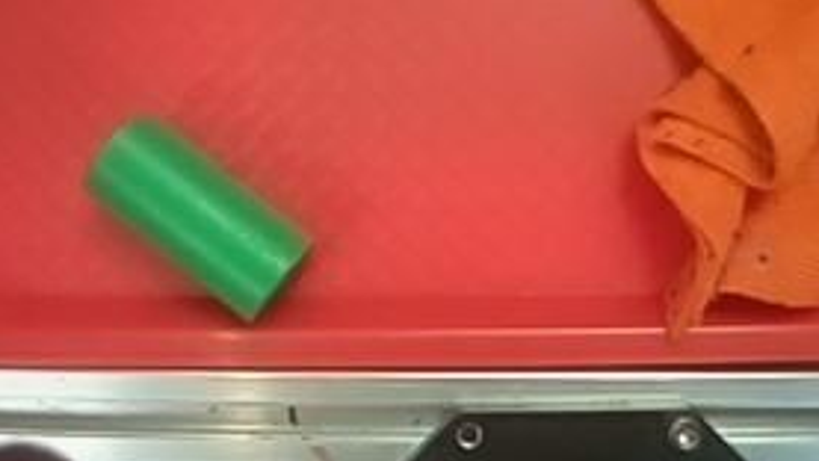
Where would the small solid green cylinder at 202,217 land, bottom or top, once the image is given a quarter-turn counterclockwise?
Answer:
bottom
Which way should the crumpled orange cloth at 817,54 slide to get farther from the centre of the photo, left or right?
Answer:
right
